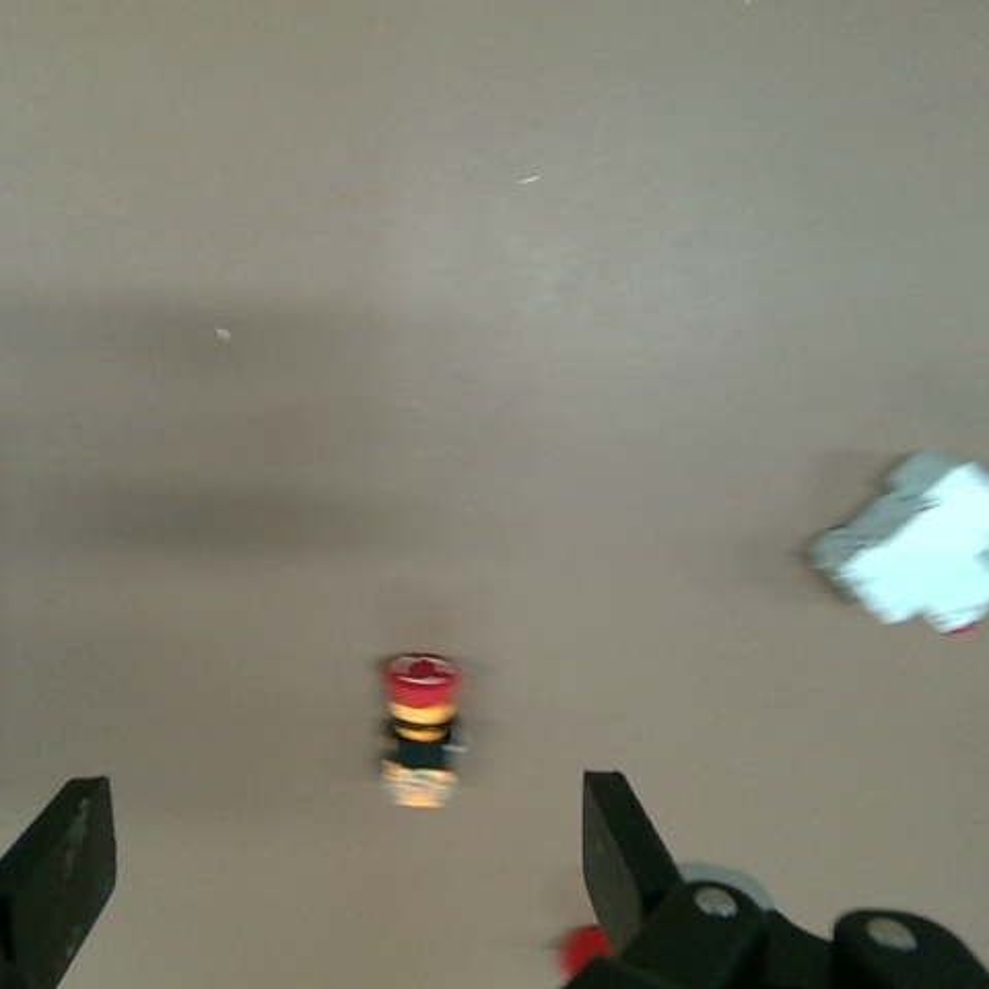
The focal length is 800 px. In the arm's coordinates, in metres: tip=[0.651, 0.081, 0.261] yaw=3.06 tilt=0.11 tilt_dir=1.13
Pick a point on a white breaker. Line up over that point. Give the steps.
White breaker: pixel (922, 538)
Where the gripper would land: (394, 502)
Gap right in the picture ≈ 0.259 m
Gap up in the picture ≈ -0.011 m
Picture right, in the arm's axes = (cos(yaw), sin(yaw)) = (cos(3.06), sin(3.06)) = (-0.997, 0.082)
Picture up, in the arm's axes = (-sin(yaw), cos(yaw)) = (-0.082, -0.997)
Move = gap right · picture right + gap up · picture up = 0.259 · (-0.997, 0.082) + (-0.011) · (-0.082, -0.997) = (-0.257, 0.032) m
Goal = tip + move = (0.651, 0.081) + (-0.257, 0.032) = (0.394, 0.113) m
Distance to move = √((-0.257)² + 0.032²) = 0.259 m
Lined up before moving (within 0.02 m)? 0.259 ≥ 0.02, so no
